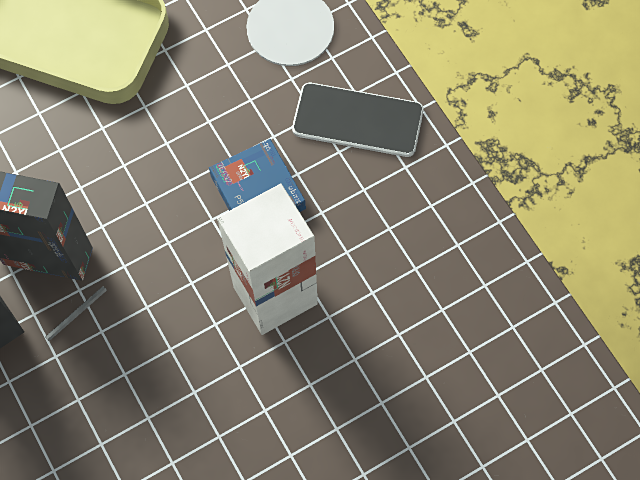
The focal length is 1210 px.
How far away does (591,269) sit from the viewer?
89.39 inches

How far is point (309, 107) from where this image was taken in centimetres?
140.7

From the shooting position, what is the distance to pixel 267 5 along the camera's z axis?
1.464m

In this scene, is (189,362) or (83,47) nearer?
(189,362)

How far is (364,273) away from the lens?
1340 mm

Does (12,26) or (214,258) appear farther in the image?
(12,26)

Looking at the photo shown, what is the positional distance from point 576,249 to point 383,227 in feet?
3.326

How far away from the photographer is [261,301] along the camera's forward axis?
3.998ft

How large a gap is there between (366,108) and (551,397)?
391 mm

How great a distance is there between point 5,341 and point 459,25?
1426mm

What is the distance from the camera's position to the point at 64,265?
130.2 cm

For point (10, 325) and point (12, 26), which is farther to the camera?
point (12, 26)

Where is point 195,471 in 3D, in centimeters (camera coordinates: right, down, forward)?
(-12.9, 24.1, 126.2)

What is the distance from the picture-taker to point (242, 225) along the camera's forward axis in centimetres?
114.5

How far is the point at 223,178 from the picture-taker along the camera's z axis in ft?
4.450

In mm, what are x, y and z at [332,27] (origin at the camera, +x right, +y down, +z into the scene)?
(15, -254, 1451)

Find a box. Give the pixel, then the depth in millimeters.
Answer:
(254, 176), 1357 millimeters

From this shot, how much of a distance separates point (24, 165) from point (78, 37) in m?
0.175
